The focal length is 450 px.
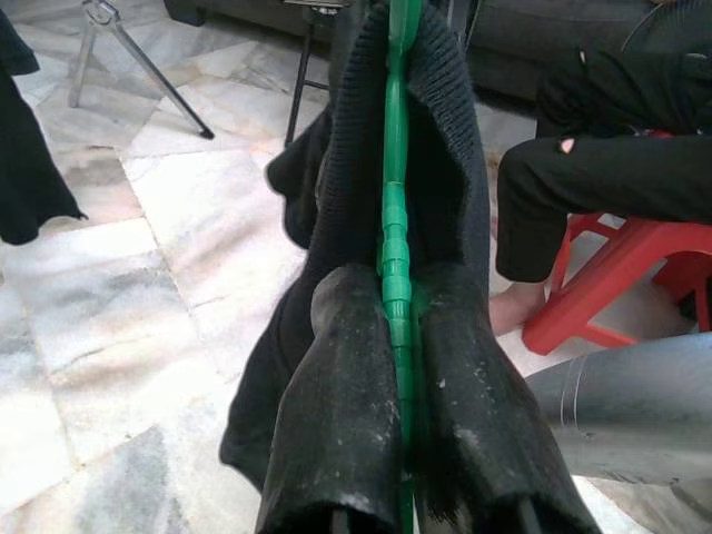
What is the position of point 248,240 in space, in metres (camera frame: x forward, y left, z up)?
(1.046, 0.253, 0.070)

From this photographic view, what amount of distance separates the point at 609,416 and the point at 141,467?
72.9 centimetres

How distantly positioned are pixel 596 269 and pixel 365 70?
868 millimetres

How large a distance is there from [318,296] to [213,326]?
0.878 meters

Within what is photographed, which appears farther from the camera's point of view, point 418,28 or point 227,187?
point 227,187

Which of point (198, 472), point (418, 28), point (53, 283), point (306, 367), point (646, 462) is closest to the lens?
point (306, 367)

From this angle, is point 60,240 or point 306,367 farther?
point 60,240

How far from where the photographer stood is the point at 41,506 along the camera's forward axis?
695mm

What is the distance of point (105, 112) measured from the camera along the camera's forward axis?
1245 mm

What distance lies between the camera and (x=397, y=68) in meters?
0.091

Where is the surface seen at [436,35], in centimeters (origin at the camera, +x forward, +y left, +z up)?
(9.0, -1.6, 4.8)

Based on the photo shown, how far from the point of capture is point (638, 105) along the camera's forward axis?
0.815 m

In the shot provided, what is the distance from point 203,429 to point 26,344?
37.9cm

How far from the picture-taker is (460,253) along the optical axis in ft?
0.323

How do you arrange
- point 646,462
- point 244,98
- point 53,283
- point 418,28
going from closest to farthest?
1. point 418,28
2. point 646,462
3. point 53,283
4. point 244,98

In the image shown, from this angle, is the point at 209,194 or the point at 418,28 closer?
the point at 418,28

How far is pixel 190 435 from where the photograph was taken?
78.7cm

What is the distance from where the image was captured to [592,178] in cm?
64.2

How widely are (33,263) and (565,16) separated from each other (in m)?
1.435

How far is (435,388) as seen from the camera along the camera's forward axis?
0.061 m

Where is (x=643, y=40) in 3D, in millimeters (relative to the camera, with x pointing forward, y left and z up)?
(885, -569, 458)

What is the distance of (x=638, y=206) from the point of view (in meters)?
0.631

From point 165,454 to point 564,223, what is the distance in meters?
0.777
